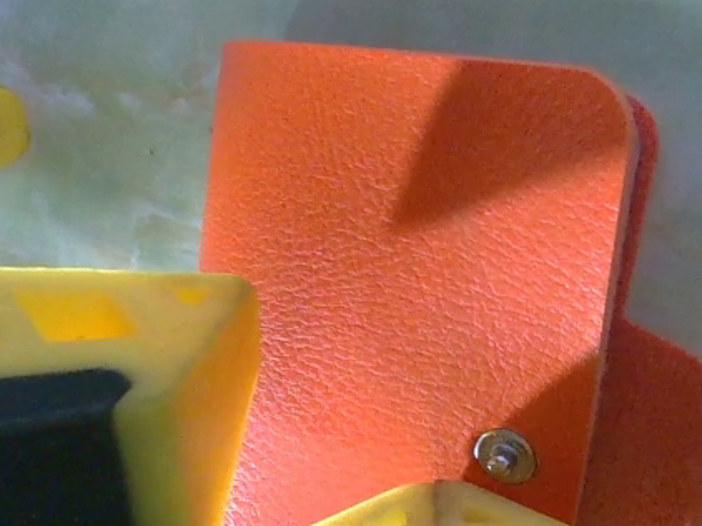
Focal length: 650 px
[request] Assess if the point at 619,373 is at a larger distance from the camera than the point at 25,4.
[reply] No.
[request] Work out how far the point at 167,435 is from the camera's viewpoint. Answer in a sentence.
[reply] Seen from the camera, the point at 167,435 lies at a depth of 5.6 cm.
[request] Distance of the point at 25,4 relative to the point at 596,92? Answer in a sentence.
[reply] The estimated distance from the point at 25,4 to the point at 596,92 is 13.7 cm.
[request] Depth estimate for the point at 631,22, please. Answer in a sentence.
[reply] Measured from the camera, the point at 631,22 is 8.3 cm away.
